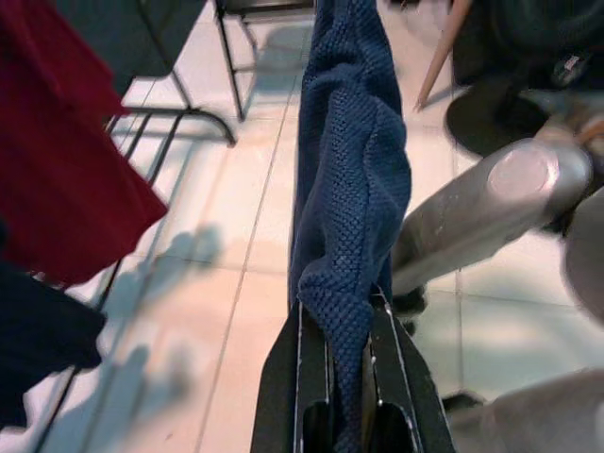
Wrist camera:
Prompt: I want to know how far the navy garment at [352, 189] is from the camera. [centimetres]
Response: 9.3 cm

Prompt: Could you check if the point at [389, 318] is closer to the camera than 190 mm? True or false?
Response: True

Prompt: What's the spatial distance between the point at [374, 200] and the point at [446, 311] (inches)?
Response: 34.0 in

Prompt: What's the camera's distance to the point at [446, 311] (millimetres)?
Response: 870 mm

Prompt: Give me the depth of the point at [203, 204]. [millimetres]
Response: 1112 mm

